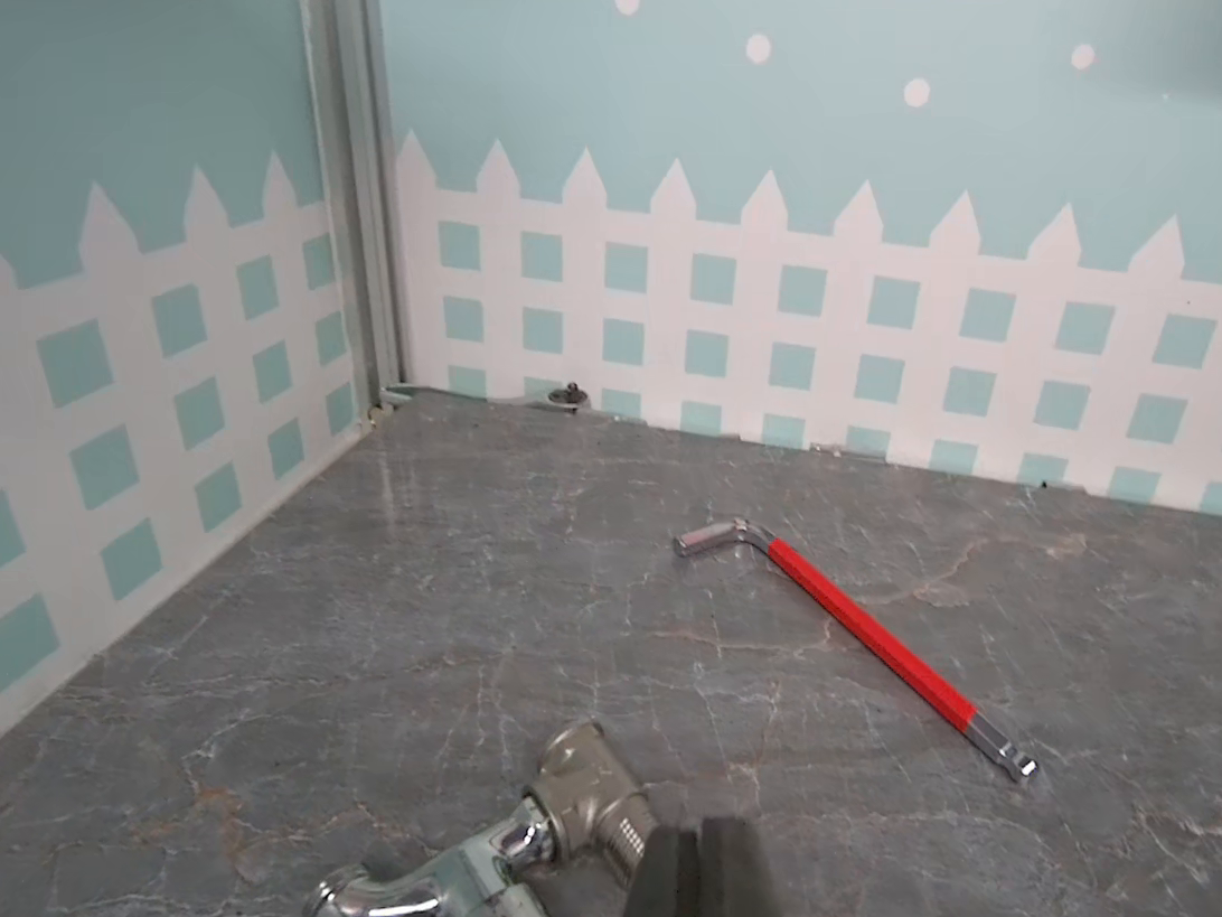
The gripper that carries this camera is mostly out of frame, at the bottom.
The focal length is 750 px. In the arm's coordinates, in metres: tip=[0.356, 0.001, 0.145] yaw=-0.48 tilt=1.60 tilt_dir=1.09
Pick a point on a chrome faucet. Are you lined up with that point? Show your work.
Chrome faucet: at (466, 900)
Going straight down, the gripper lands: below the image
Error right in the image ≈ -0.056 m
Error up in the image ≈ 0.075 m
Image right, in the arm's axes = (cos(yaw), sin(yaw)) = (cos(-0.48), sin(-0.48)) = (0.887, -0.462)
Image up, in the arm's axes = (-sin(yaw), cos(yaw)) = (0.462, 0.887)
Move = error right · image right + error up · image up = -0.056 · (0.887, -0.462) + 0.075 · (0.462, 0.887) = (-0.015, 0.092) m
Goal = tip + move = (0.356, 0.001) + (-0.015, 0.092) = (0.341, 0.093) m
Distance to move = √((-0.015)² + 0.092²) = 0.093 m
Lined up (within 0.02 m)? 0.093 ≥ 0.02, so no
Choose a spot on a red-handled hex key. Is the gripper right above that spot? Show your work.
Red-handled hex key: at (874, 637)
Going straight down, the gripper lands: below the image
Error right in the image ≈ 0.091 m
Error up in the image ≈ 0.207 m
Image right, in the arm's axes = (cos(yaw), sin(yaw)) = (cos(-0.48), sin(-0.48)) = (0.887, -0.462)
Image up, in the arm's axes = (-sin(yaw), cos(yaw)) = (0.462, 0.887)
Move = error right · image right + error up · image up = 0.091 · (0.887, -0.462) + 0.207 · (0.462, 0.887) = (0.176, 0.142) m
Goal = tip + move = (0.356, 0.001) + (0.176, 0.142) = (0.532, 0.143) m
Distance to move = √(0.176² + 0.142²) = 0.226 m
Lined up (within 0.02 m)? 0.226 ≥ 0.02, so no
